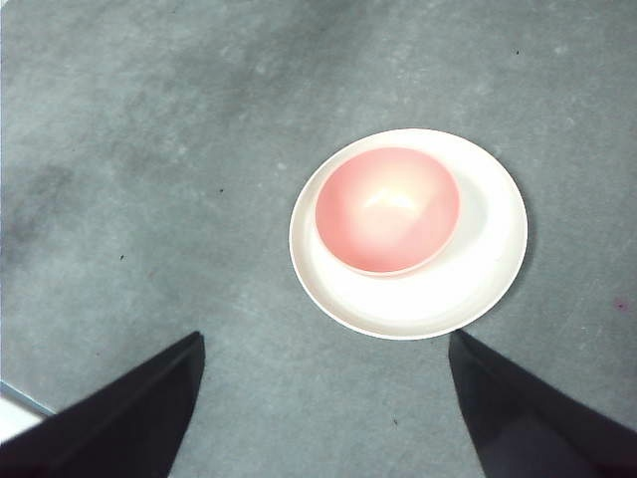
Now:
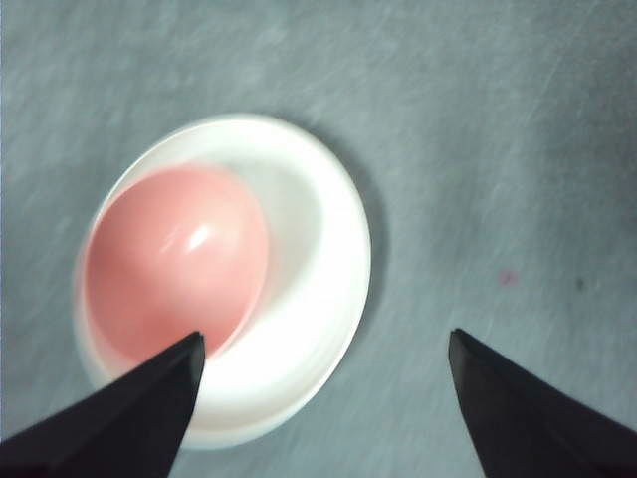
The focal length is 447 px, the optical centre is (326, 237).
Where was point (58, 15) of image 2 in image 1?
[316, 27]
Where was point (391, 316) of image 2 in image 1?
[522, 304]
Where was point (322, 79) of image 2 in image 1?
[510, 129]
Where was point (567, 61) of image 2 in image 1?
out of view
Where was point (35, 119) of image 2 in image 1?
[279, 91]
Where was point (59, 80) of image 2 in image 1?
[305, 71]
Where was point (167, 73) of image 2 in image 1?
[390, 90]
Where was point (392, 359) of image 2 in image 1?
[515, 334]
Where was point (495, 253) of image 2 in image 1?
[616, 285]
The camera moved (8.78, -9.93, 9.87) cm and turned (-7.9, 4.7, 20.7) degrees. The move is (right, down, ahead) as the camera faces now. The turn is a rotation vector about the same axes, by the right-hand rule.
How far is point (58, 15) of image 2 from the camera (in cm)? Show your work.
Match in image 1: (316, 27)
Lens distortion: small
With the camera's turn undone = (316, 27) rotated by (7.9, -4.7, -20.7) degrees = (185, -30)
Parallax in x = 185 - 58 = 127 px
Pixels from centre = 185 - 326 = -141 px
Depth = (focal length * move right - pixels from centre * move ahead) / parallax = (447 * 8.78 - (-141) * 9.87) / 127 = (3924.66 - (-1391.67)) / 127 = 5316.33 / 127 = 41.9 cm
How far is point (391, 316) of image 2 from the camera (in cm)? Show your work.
Match in image 1: (522, 304)
Lens distortion: small
With the camera's turn undone = (522, 304) rotated by (7.9, -4.7, -20.7) degrees = (480, 177)
Parallax in y = 177 - 316 = -139 px
Pixels from centre = 177 - 237 = -60 px
Depth = (focal length * move down - pixels from centre * move ahead) / parallax = (447 * (-9.93) - (-60) * 9.87) / (-139) = (-4438.71 - (-592.2)) / (-139) = -3846.51 / (-139) = 27.7 cm
